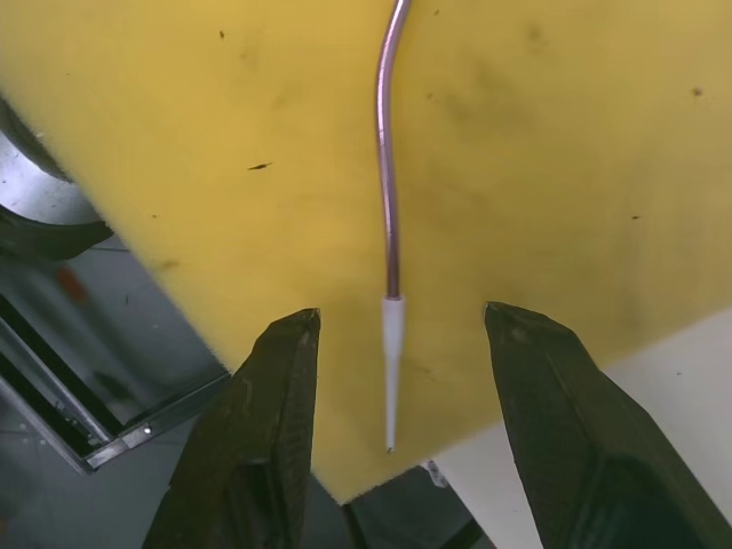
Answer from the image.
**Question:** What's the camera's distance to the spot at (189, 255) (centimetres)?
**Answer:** Estimated at 10.2 cm.

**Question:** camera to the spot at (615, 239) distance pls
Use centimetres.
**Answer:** 10.1 cm, roughly.

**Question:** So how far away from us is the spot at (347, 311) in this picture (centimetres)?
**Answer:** Roughly 10.4 cm.

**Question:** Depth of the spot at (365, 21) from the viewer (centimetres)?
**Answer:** Somewhere near 8.7 cm.

